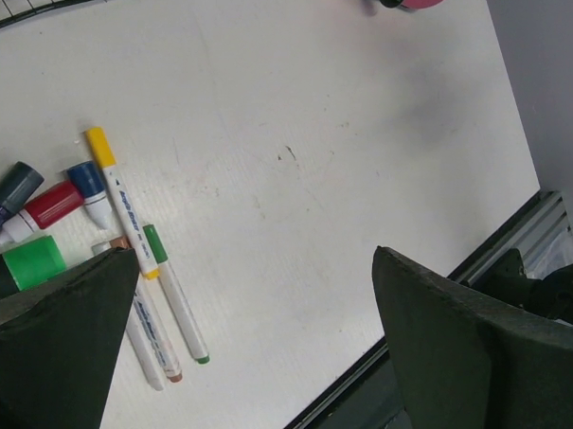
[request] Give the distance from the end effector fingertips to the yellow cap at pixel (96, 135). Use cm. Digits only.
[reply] 20.6
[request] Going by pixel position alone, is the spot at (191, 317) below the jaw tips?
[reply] yes
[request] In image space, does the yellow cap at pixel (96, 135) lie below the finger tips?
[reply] no
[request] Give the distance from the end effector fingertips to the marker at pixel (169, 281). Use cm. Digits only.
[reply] 19.5
